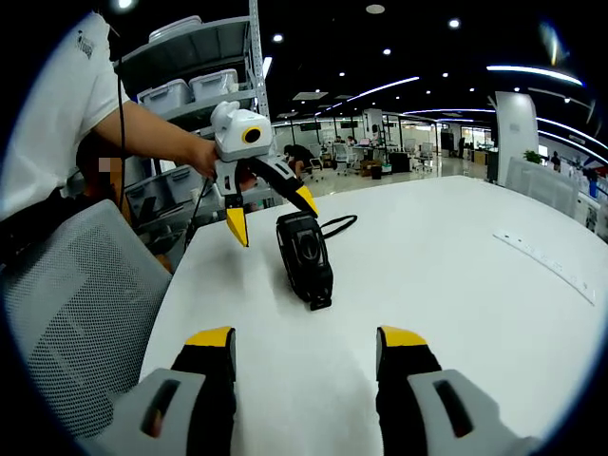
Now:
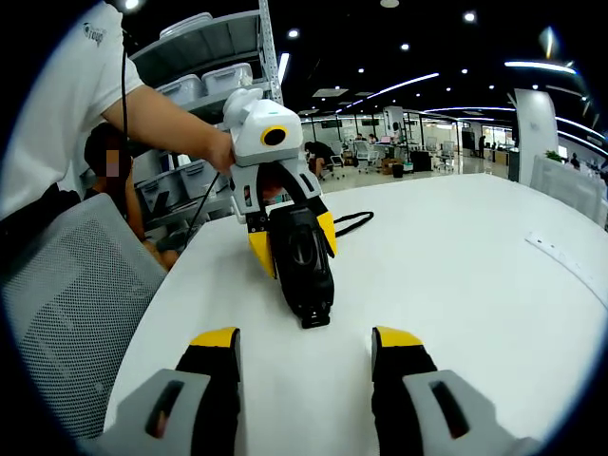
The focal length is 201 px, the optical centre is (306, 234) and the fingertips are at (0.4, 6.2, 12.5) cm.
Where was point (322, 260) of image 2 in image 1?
[323, 255]
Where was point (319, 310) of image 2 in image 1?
[323, 295]
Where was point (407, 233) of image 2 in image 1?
[388, 233]
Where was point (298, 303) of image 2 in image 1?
[306, 291]
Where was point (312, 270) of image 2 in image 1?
[316, 263]
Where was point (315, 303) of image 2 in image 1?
[320, 290]
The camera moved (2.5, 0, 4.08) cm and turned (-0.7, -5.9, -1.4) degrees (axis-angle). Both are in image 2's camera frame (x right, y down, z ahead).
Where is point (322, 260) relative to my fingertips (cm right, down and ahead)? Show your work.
Same point in image 1: (323, 255)
Lens distortion: small
Corrected for the turn = (323, 255) rotated by (0.7, 5.9, 1.4) degrees = (344, 253)
Disparity in x = 344 - 322 = 22 px
Pixels from centre = 344 - 306 = 38 px
Depth = (focal length × move right - pixels from centre × move ahead) / disparity = (201 × 2.5 - 38 × 4.08) / 22 = (502.5 - 155.04) / 22 = 347.46 / 22 = 15.8 cm
Right of the camera = (x - centre x) × depth / focal length = (322 - 306) × 15.8 / 201 = 1.3 cm
Down from the camera = (y - centre y) × depth / focal length = (260 - 234) × 15.8 / 201 = 2.0 cm
Offset = (right, down, depth) - fingertips = (1.3, 2.0, 15.8) - (0.4, 6.2, 12.5) = (0.9, -4.2, 3.3) cm
Would the fingertips close on that exact spot? no
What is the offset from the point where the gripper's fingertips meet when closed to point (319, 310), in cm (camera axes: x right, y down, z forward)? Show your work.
Same point in image 1: (323, 295)
Lens distortion: small
Corrected for the turn = (323, 295) rotated by (0.7, 5.9, 1.4) degrees = (343, 294)
Disparity in x = 343 - 319 = 24 px
Pixels from centre = 343 - 306 = 37 px
Depth = (focal length × move right - pixels from centre × move ahead) / disparity = (201 × 2.5 - 37 × 4.08) / 24 = (502.5 - 150.96) / 24 = 351.54 / 24 = 14.6 cm
Right of the camera ≈ 0.9 cm
Down from the camera ≈ 5.8 cm
Offset = (right, down, depth) - fingertips = (0.9, 5.8, 14.6) - (0.4, 6.2, 12.5) = (0.5, -0.4, 2.1) cm
Would the fingertips close on that exact spot? no
